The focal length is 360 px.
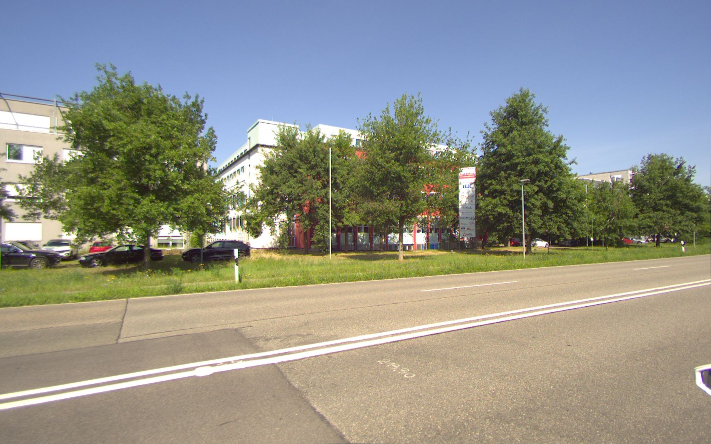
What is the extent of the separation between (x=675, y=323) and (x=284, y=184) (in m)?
30.2

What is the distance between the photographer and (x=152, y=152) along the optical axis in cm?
1561

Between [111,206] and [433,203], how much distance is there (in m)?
16.6

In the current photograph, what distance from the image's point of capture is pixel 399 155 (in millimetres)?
22813

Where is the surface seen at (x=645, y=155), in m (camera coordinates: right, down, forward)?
(39.52, -9.11, 50.14)

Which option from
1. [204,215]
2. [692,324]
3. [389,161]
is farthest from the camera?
[389,161]

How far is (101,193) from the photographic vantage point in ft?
46.8

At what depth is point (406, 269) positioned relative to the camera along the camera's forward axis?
13746 millimetres

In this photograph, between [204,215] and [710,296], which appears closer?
[710,296]

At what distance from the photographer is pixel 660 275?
11.6m

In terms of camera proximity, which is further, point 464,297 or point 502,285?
point 502,285

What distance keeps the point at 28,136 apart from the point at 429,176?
112 ft

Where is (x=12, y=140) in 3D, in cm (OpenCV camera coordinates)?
(-2943, -685, 3099)

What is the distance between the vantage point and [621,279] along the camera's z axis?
10886 millimetres

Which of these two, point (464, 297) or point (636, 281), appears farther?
point (636, 281)

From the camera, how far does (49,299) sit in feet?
27.0

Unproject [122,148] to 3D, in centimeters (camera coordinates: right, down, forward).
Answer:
(-912, -283, 1408)

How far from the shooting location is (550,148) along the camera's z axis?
3010cm

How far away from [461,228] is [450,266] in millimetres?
28992

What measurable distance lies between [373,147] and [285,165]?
1491cm

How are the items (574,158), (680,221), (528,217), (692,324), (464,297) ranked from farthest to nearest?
(680,221) → (574,158) → (528,217) → (464,297) → (692,324)

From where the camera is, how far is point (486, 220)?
104ft

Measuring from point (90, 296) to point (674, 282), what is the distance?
49.5ft
